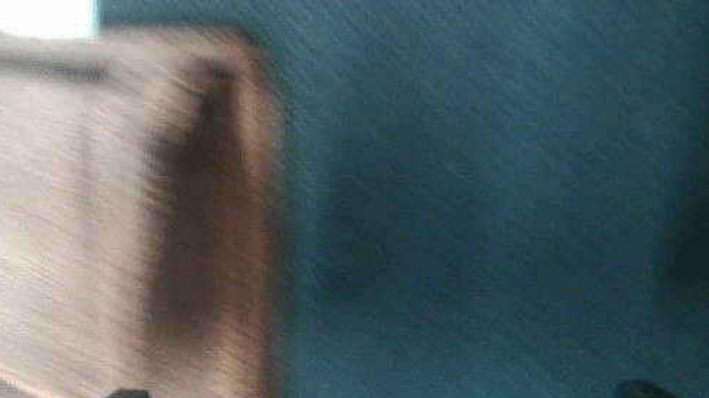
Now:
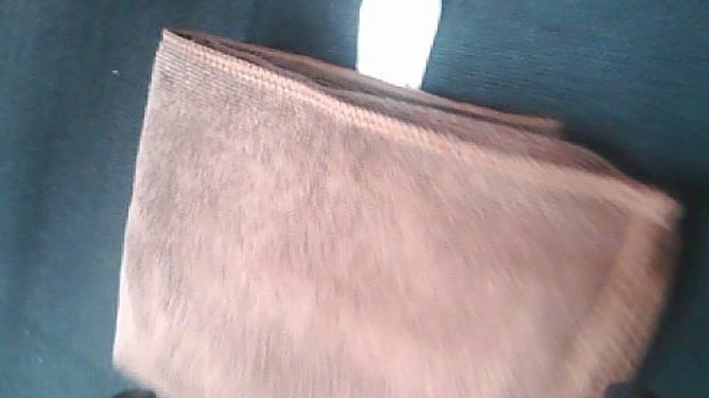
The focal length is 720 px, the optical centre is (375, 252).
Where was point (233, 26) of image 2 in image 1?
out of view
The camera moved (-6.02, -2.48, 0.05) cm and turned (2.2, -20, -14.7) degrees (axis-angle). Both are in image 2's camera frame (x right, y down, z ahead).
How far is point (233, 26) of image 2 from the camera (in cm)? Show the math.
Same point in image 1: out of view, so can't triangulate
Depth ≈ 23.9 cm
